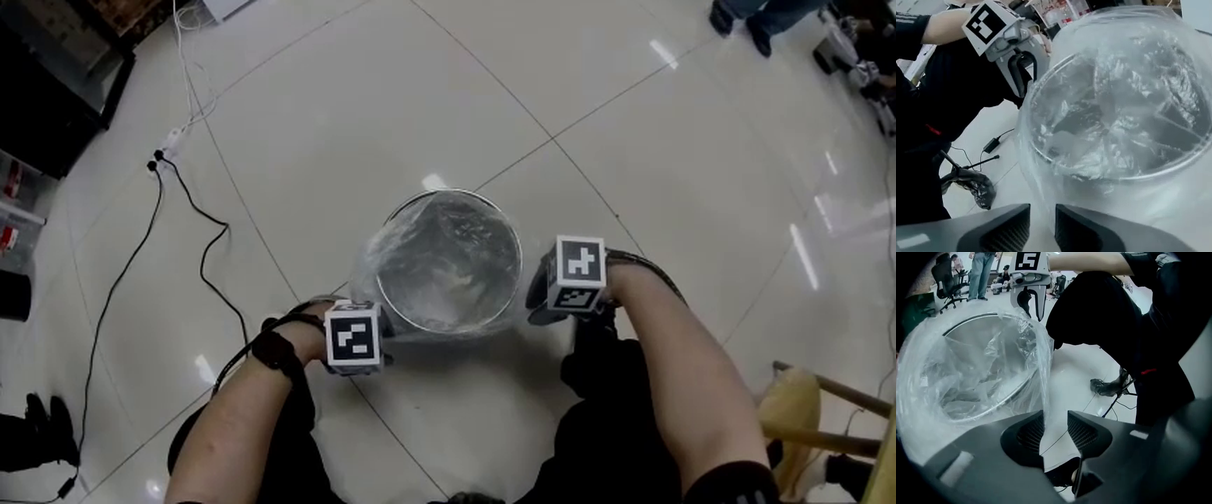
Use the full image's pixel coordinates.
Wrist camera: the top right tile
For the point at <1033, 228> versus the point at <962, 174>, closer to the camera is the point at <1033, 228>.
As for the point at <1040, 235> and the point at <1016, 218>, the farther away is the point at <1040, 235>.
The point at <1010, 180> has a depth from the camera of 51.5 cm.
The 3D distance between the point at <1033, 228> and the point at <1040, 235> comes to 3.9 cm.
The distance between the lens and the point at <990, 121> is 99.0 cm.
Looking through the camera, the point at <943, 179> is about 36.1 cm away.
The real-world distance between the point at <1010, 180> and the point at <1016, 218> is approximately 51.4 cm.
